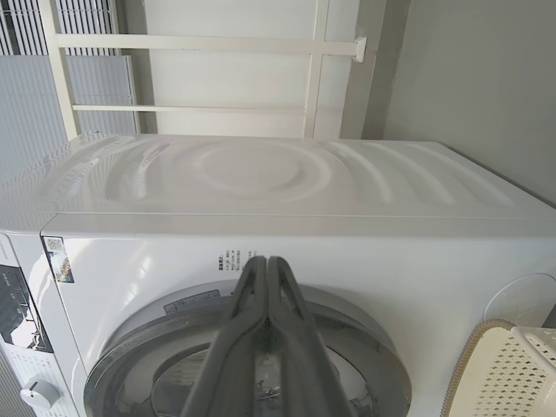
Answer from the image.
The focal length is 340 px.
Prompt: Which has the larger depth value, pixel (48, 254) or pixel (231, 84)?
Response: pixel (231, 84)

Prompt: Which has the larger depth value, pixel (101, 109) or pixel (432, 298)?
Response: pixel (101, 109)

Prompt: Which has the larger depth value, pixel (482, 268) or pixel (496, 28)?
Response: pixel (496, 28)

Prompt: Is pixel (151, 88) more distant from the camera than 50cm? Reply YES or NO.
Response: YES

